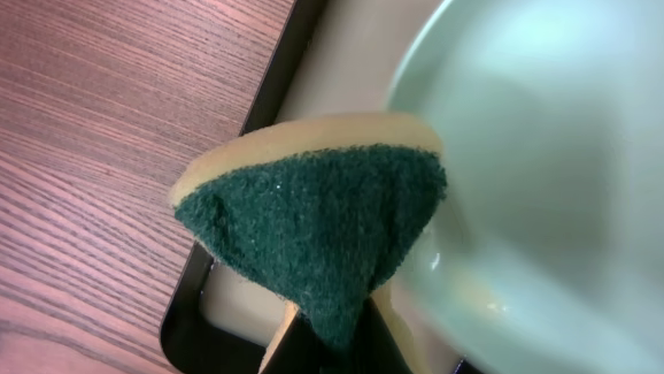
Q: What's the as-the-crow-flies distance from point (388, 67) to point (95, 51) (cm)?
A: Roughly 16.2 centimetres.
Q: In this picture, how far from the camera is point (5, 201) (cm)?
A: Roughly 22.7 centimetres.
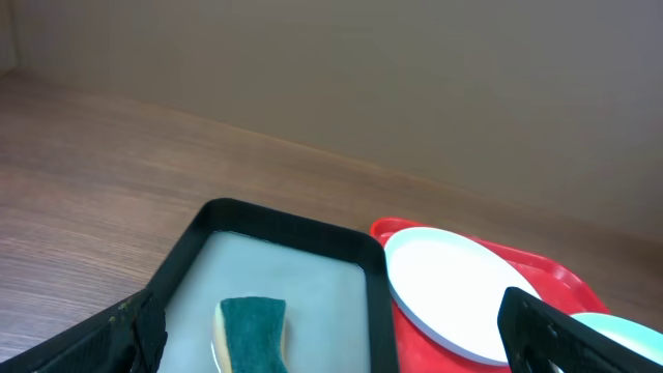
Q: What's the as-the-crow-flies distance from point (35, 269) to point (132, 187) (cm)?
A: Roughly 13.8 centimetres.
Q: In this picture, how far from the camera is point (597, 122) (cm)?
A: Roughly 56.8 centimetres.
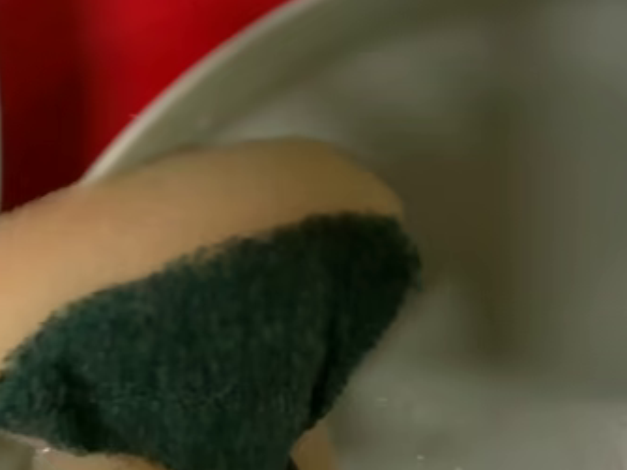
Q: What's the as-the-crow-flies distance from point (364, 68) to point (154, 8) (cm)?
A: Roughly 3.4 centimetres.
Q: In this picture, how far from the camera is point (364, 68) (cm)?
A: Roughly 9.9 centimetres.
